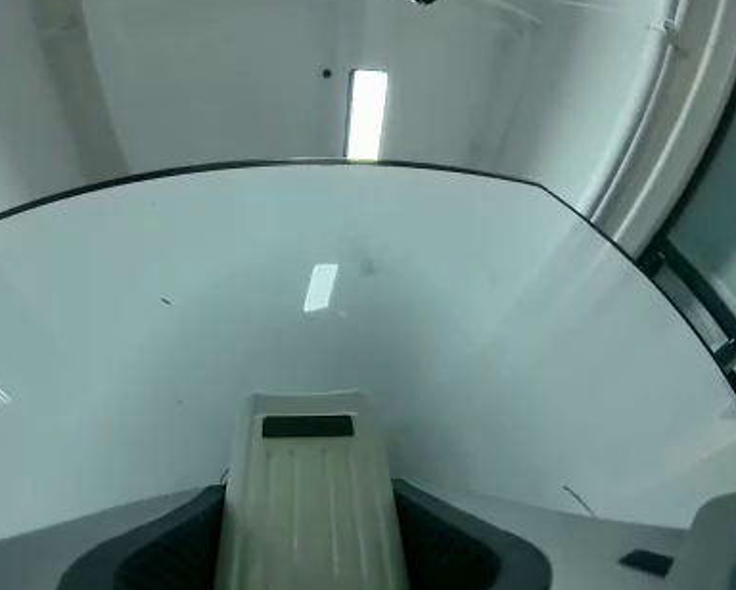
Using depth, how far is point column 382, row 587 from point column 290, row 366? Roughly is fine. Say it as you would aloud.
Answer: Thirteen centimetres.
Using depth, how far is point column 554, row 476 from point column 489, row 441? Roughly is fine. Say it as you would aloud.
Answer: Six centimetres.
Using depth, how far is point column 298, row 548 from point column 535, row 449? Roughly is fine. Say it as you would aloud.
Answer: Eighteen centimetres.
